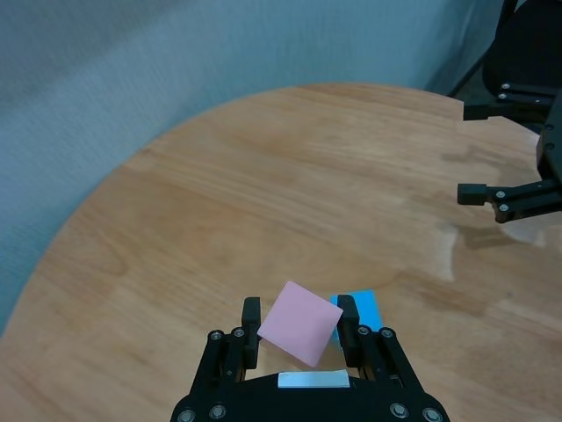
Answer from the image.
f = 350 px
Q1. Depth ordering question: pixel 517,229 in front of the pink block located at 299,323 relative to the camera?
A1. No.

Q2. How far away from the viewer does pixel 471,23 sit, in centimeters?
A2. Pixel 471,23 sits about 114.0 cm away.

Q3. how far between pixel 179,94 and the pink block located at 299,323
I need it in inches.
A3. Roughly 14.7 in in a straight line.

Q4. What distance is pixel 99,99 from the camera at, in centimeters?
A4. 36.7 cm, roughly.

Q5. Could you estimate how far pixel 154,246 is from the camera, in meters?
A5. 0.354 m or so.

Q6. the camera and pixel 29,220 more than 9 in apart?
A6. Yes.

